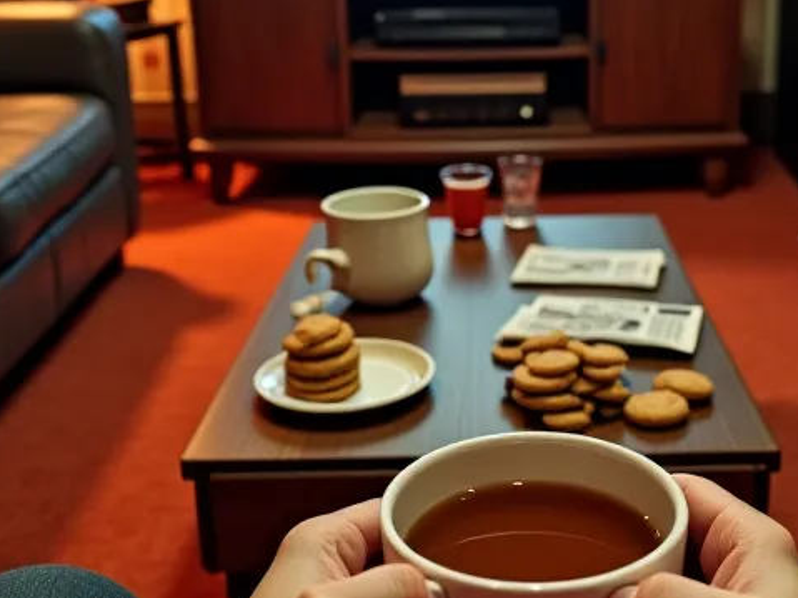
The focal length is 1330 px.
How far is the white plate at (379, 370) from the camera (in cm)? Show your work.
Edges: (255, 393), (434, 360)
True span ≈ 21.5 cm
Apparent span = √((434 − 255)² + (393 − 360)²) = 182 px
Depth = focal length × true span ÷ apparent span = 1330 × 21.5 ÷ 182 = 157.1 cm
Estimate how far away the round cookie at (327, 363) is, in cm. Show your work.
Edges: (285, 368), (360, 353)
True span ≈ 8.6 cm
Apparent span = √((360 − 285)² + (368 − 353)²) = 76 px
Depth = focal length × true span ÷ apparent span = 1330 × 8.6 ÷ 76 = 150.5 cm
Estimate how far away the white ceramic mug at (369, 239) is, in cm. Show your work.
Edges: (305, 259), (433, 259)
True span ≈ 16.9 cm
Apparent span = 433 − 305 = 128 px
Depth = focal length × true span ÷ apparent span = 1330 × 16.9 ÷ 128 = 175.6 cm
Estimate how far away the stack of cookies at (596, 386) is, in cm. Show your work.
Edges: (491, 356), (711, 404)
True span ≈ 25.3 cm
Apparent span = √((711 − 491)² + (404 − 356)²) = 225 px
Depth = focal length × true span ÷ apparent span = 1330 × 25.3 ÷ 225 = 149.6 cm
